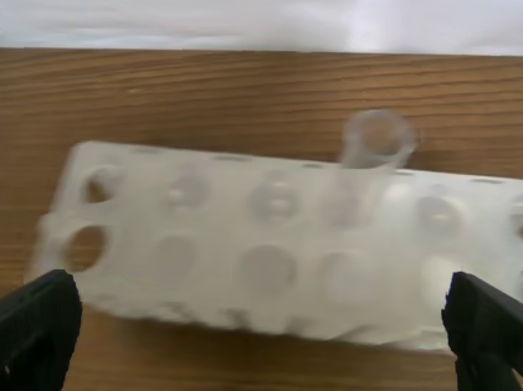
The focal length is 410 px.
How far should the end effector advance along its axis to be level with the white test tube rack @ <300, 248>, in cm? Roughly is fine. 4 cm
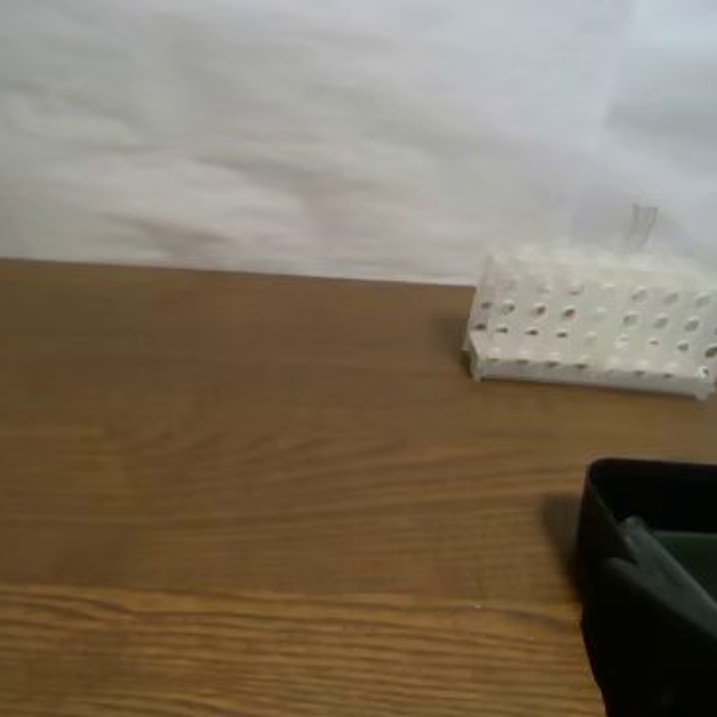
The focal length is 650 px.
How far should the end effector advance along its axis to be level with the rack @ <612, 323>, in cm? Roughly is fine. 36 cm
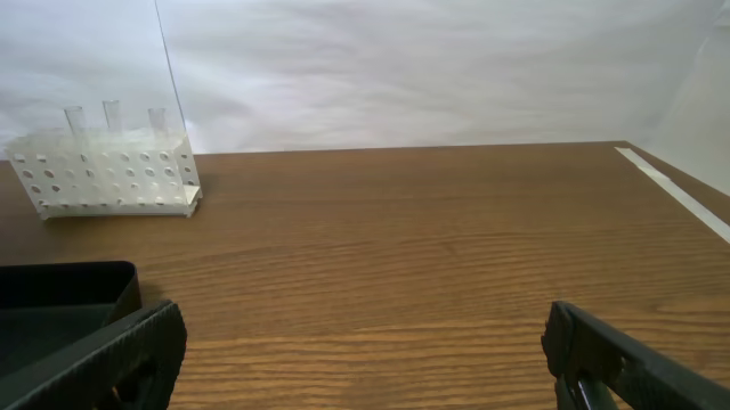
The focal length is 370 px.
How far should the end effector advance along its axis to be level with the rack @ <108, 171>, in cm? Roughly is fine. 29 cm
